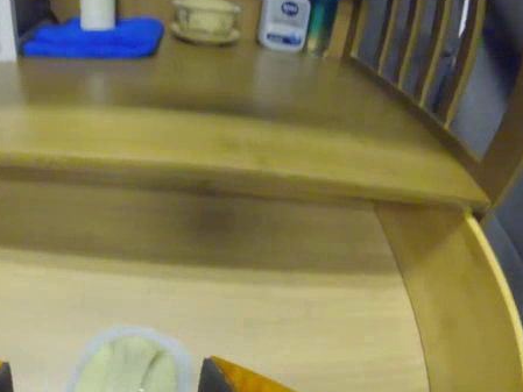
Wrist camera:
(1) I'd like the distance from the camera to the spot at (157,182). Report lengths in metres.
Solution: 0.361 m.
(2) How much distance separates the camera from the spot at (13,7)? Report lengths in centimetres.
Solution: 26.7 cm.
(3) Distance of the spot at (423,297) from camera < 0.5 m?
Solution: Yes.
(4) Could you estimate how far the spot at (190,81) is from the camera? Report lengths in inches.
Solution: 12.2 in.
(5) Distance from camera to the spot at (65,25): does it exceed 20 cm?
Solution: Yes.
